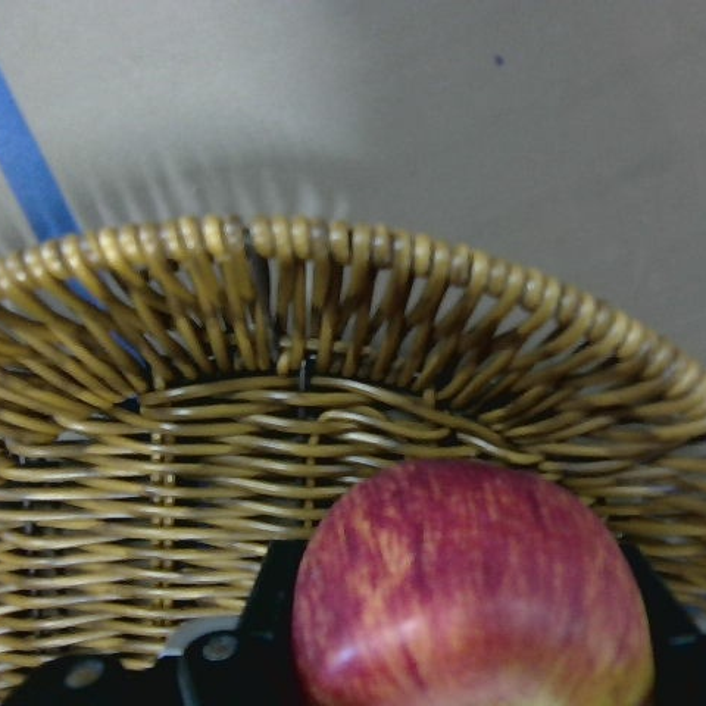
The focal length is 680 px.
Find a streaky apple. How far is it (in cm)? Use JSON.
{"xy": [461, 581], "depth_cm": 9.9}
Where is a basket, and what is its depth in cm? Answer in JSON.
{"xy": [147, 403], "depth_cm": 14.5}
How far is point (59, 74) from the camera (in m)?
0.14
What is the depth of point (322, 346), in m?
0.14
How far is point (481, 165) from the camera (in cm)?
14.4
